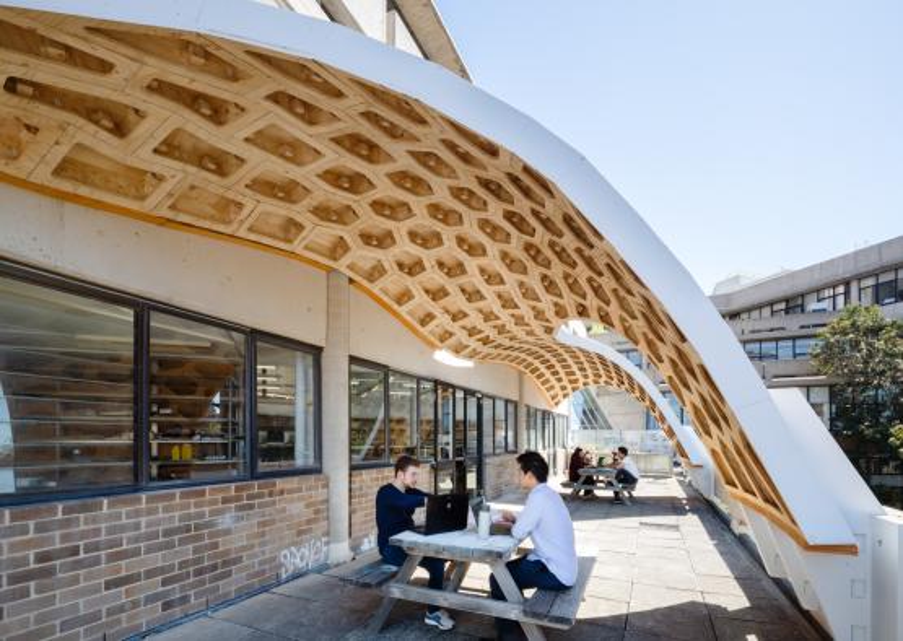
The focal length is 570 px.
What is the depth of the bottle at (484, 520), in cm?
470.7
